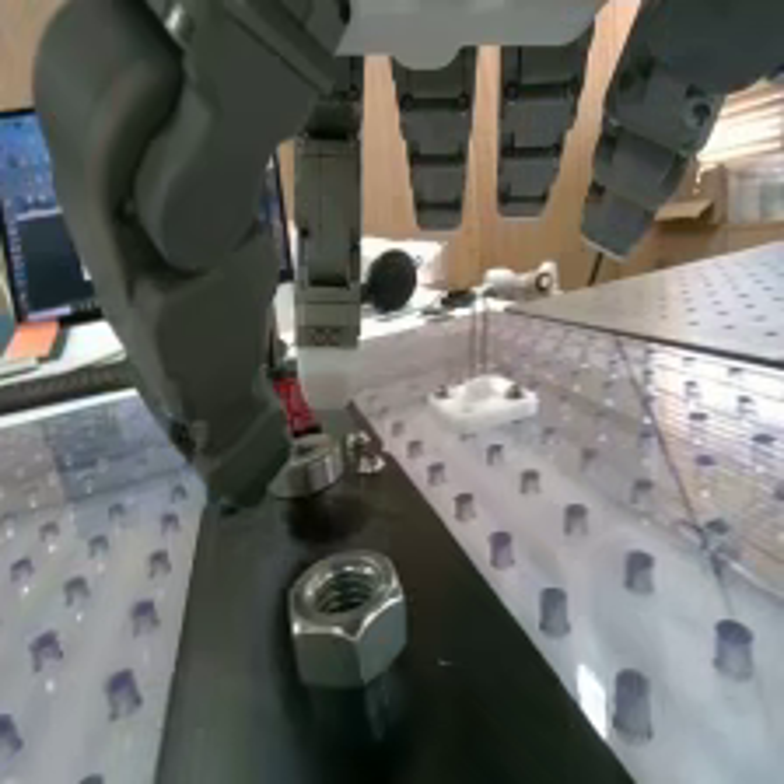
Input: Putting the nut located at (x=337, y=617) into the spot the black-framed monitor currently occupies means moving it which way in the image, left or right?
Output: left
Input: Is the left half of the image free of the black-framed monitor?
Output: no
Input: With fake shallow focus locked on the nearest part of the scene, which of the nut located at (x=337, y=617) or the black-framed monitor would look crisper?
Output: the nut
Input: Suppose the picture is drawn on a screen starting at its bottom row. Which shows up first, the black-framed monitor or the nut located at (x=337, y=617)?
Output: the nut
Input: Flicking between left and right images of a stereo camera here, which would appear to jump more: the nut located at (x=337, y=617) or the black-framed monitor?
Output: the nut
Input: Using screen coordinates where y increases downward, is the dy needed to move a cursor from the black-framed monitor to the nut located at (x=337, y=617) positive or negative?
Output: positive
